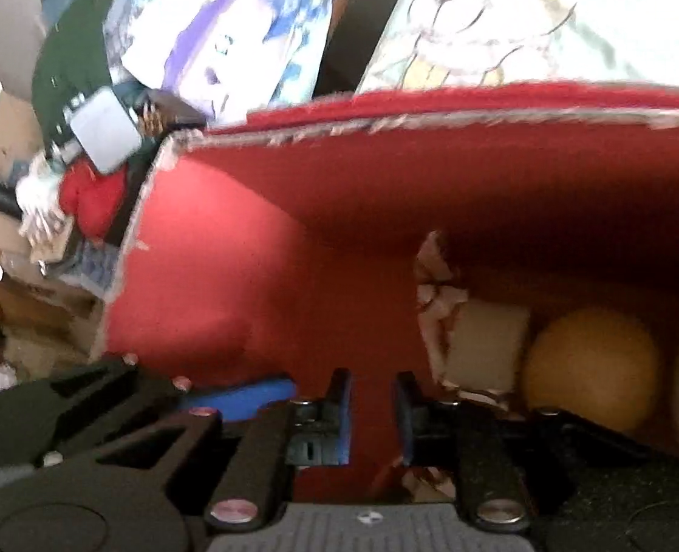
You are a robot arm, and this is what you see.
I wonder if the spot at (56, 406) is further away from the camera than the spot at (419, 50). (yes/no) no
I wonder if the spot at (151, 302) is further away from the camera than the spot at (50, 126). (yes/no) no
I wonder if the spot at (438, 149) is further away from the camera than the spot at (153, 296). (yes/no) no
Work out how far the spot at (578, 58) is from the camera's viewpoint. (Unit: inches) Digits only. 8.9
